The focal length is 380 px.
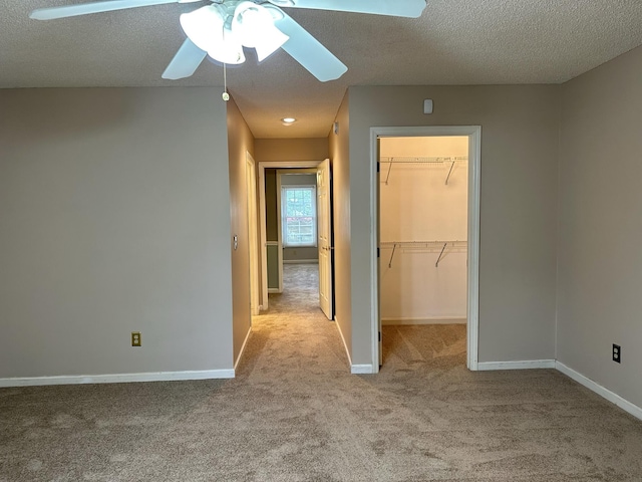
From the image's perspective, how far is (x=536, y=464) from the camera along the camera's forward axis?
1.92 metres

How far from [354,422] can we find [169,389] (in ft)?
4.74

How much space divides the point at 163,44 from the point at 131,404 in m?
2.33

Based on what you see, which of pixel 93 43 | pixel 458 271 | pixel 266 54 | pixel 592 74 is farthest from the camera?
pixel 458 271

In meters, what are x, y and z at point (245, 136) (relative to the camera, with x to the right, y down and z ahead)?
(-0.79, -1.09, 3.98)

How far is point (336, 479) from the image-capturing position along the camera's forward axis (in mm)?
1840

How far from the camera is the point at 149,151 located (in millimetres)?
2941

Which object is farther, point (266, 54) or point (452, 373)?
point (452, 373)

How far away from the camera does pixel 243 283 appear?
145 inches

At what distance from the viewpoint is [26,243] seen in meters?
2.91

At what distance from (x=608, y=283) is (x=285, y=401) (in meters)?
2.33

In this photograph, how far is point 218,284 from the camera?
303 centimetres

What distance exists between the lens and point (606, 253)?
8.47 feet

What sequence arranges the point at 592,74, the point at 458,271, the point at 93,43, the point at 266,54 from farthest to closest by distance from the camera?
the point at 458,271
the point at 592,74
the point at 93,43
the point at 266,54

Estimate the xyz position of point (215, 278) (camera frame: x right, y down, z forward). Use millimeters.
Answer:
(-839, 298, 3029)

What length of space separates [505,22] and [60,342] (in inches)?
145

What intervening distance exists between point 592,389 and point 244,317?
9.52 feet

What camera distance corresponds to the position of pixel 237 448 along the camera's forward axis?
210cm

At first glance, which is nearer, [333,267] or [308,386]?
[308,386]

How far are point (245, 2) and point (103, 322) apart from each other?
8.68 ft

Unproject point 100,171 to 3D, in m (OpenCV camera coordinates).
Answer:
(-1.69, -0.53, 2.93)

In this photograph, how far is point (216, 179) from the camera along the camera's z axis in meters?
2.98

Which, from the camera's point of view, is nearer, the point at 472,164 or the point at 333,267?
the point at 472,164
